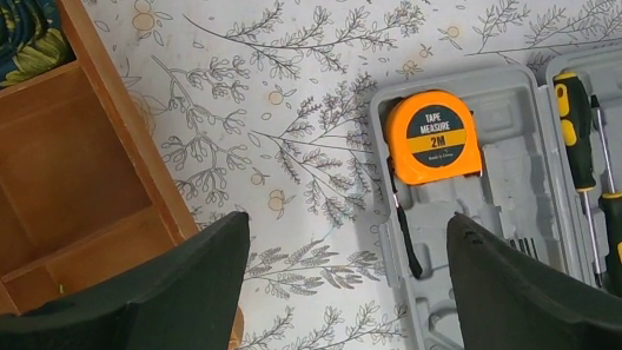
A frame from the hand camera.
<question>Turned upside down by a half turn, would the image show the tape measure in its right half?</question>
<answer>no</answer>
<question>If the tape measure swapped spots with whatever lies at the centre of the frame, would the tape measure head right or left?</question>
<answer>left</answer>
